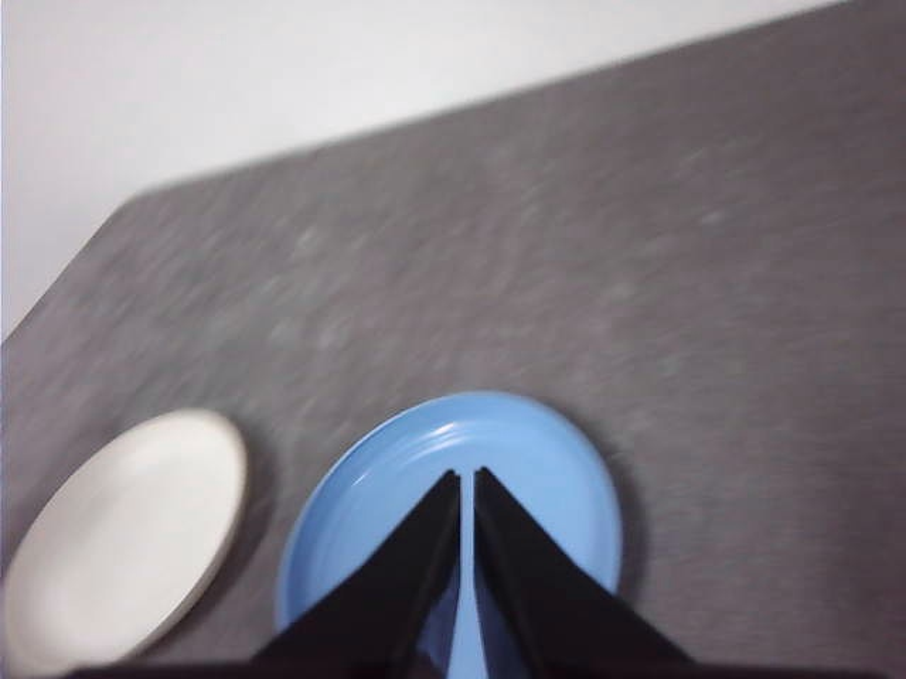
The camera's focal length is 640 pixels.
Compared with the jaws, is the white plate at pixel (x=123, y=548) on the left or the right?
The answer is left.
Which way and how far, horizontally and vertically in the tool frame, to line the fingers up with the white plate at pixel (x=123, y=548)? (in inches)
Move the gripper 9.9in left and 9.6in down.
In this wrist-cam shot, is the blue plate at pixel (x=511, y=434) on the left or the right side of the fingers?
Right for the blue plate at pixel (x=511, y=434).
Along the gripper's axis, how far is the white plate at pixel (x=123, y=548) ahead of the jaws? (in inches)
Estimated 11.1in.
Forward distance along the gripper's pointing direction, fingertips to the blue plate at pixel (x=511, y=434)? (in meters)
The blue plate at pixel (x=511, y=434): 0.242m.
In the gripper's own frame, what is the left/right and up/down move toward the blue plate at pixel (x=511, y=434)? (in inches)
It's 1.1in right and 5.0in down.
